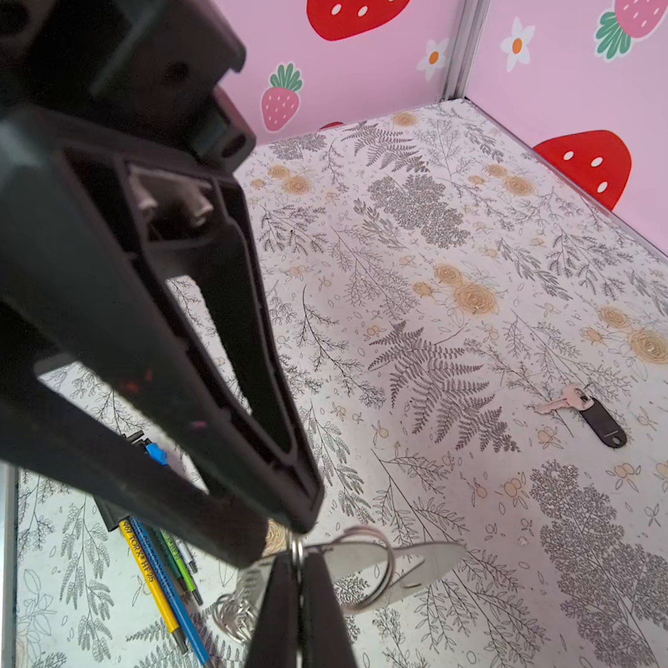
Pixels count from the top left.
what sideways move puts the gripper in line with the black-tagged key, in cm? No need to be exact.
right 27 centimeters
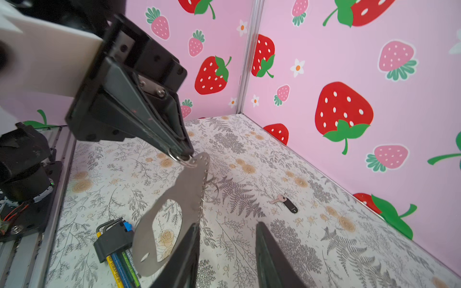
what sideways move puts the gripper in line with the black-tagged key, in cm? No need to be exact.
right 17 centimeters
